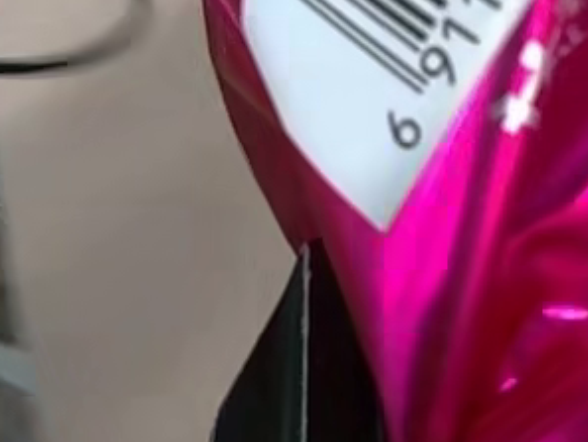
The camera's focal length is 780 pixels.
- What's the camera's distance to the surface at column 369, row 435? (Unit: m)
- I'd estimate 0.063 m.
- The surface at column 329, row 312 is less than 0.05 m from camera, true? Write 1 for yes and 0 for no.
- 0
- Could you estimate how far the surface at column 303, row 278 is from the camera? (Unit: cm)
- That's 7.0 cm.
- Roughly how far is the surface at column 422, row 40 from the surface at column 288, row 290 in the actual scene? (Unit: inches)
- My estimate is 1.0 in.
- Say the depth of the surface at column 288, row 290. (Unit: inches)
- The surface at column 288, row 290 sits about 2.8 in away.
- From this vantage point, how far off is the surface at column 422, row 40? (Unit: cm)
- Roughly 6.1 cm.
